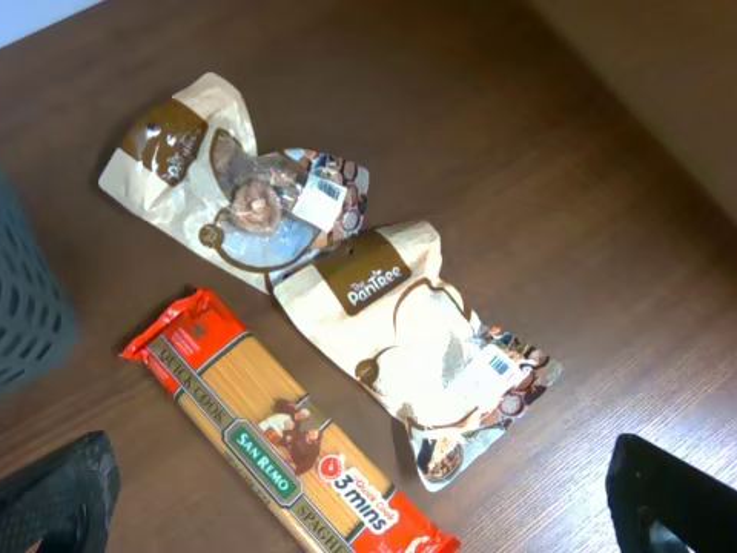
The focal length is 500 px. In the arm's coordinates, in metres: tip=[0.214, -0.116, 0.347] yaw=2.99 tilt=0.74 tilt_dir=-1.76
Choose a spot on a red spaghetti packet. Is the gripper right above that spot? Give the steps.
Red spaghetti packet: pixel (332, 498)
Spot straight below the gripper: (351, 441)
Offset right in the picture ≈ -0.015 m
Offset up in the picture ≈ -0.044 m
Picture right, in the arm's axes = (cos(yaw), sin(yaw)) = (cos(2.99), sin(2.99)) = (-0.989, 0.151)
Picture up, in the arm's axes = (-sin(yaw), cos(yaw)) = (-0.151, -0.989)
Move = offset right * picture right + offset up * picture up = -0.015 * (-0.989, 0.151) + (-0.044) * (-0.151, -0.989) = (0.021, 0.041) m
New position = tip + move = (0.214, -0.116) + (0.021, 0.041) = (0.235, -0.075) m
Length of the move = sqrt(0.021^2 + 0.041^2) = 0.046 m
Lined up (within 0.02 m)? 0.046 >= 0.02, so no
